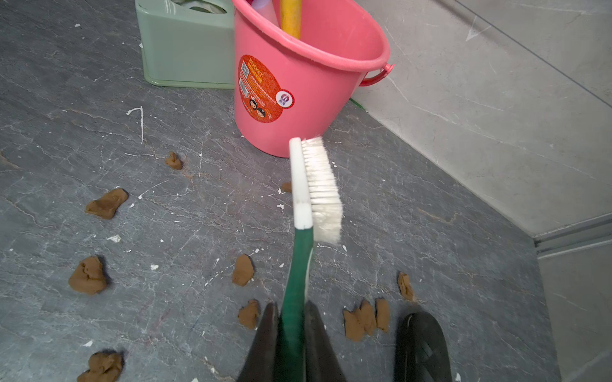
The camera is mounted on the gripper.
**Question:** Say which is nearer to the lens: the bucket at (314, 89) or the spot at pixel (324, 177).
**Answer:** The spot at pixel (324, 177).

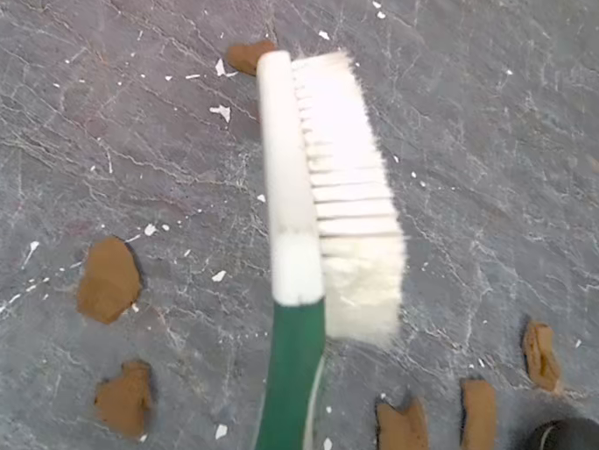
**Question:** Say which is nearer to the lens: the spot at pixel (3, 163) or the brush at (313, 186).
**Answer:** The brush at (313, 186).

